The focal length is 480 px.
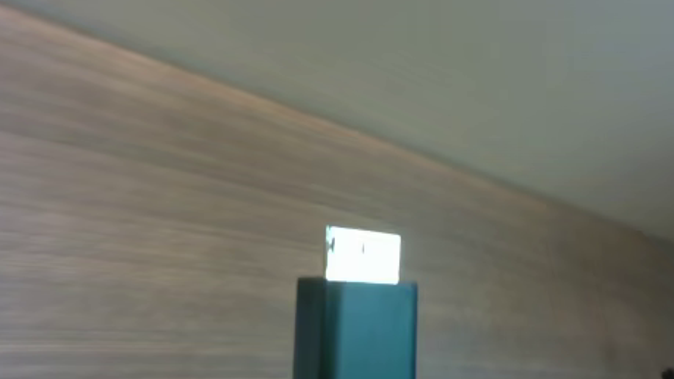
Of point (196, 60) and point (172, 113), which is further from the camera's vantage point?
point (196, 60)

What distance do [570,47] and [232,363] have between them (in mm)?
363

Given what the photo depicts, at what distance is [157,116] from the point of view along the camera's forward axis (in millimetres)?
341

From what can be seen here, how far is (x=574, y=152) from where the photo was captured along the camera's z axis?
1.740ft

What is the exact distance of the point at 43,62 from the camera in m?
0.316

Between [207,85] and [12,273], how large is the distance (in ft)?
0.644

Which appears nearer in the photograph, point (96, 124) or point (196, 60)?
point (96, 124)

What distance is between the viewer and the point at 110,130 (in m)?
0.316

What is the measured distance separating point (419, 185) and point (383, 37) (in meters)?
0.152

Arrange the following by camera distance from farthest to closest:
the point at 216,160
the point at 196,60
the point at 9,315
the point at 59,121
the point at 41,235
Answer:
the point at 196,60, the point at 216,160, the point at 59,121, the point at 41,235, the point at 9,315

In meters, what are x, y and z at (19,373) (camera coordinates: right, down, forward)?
(-0.147, 0.086, 0.221)

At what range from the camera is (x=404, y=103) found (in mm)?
440

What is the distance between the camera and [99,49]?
0.345m

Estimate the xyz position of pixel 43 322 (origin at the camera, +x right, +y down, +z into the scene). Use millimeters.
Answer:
(-145, 66, 237)

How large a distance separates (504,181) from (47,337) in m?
0.483

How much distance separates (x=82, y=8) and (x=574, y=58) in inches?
15.19

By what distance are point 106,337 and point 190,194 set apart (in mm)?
106

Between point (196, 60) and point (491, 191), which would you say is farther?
point (491, 191)

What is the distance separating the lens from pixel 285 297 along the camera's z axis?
1.046 feet

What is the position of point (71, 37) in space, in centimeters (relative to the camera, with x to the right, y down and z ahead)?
(-18.1, -10.4, 33.8)

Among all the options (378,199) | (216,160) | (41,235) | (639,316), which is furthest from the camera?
(639,316)

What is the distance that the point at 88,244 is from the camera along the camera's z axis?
0.885 feet

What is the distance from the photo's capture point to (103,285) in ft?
0.858
